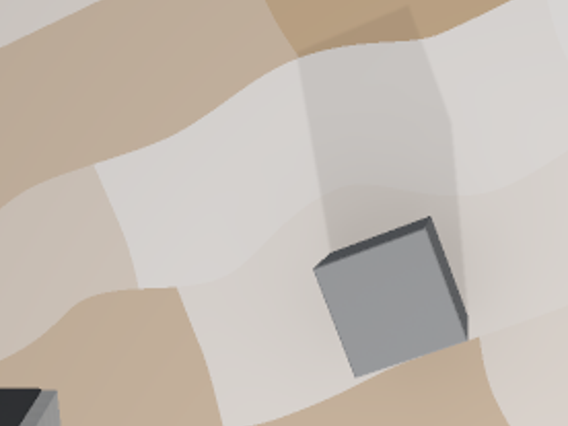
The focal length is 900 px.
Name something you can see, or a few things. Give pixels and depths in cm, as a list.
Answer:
- block [392, 297]: 21.8 cm

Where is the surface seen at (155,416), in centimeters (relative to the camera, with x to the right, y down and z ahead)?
(-3.8, 6.0, 26.5)

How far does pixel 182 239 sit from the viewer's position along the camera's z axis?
25.8 centimetres

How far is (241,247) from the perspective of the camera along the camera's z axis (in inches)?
10.03

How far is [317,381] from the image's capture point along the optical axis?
10.00 inches

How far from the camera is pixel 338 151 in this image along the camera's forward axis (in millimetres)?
247

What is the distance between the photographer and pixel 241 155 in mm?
252

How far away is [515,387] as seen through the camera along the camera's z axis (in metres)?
0.243

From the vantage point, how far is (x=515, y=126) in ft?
0.776

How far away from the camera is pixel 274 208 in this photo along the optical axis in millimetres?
252

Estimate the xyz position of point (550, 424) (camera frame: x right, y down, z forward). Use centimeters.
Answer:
(7.3, 5.8, 24.2)
